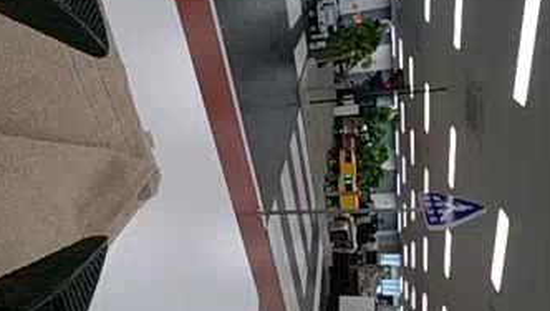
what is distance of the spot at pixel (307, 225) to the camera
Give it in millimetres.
6667 millimetres

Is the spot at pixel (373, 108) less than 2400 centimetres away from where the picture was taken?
yes

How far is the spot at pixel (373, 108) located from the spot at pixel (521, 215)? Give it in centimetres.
939.5 centimetres

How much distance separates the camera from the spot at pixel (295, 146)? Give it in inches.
238.1 inches

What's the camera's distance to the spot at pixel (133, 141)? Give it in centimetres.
39.3 centimetres

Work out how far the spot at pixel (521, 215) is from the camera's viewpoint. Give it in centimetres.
416.1 centimetres

